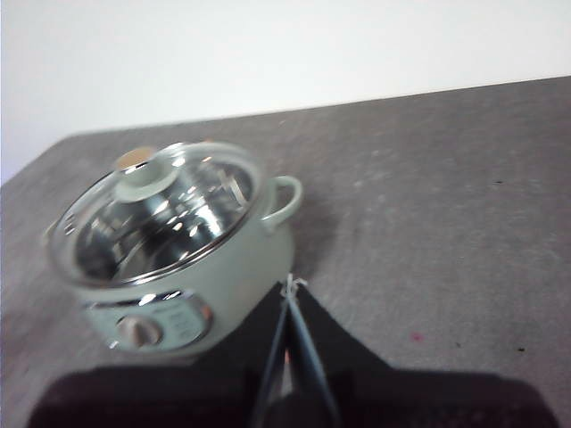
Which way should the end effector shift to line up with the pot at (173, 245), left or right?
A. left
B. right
A
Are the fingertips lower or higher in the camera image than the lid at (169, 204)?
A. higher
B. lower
B
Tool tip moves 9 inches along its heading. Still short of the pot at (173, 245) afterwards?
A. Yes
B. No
A
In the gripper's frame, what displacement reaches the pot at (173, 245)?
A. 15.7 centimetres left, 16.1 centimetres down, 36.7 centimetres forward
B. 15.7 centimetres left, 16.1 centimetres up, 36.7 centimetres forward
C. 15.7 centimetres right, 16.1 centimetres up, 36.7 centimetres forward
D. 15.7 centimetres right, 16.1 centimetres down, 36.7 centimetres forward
A
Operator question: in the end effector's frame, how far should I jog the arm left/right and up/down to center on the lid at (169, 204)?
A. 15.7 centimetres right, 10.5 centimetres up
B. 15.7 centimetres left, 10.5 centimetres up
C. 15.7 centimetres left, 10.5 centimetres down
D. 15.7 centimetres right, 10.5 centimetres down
C
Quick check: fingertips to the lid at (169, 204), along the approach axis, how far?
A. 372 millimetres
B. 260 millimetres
A
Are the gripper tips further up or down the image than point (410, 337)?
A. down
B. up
B
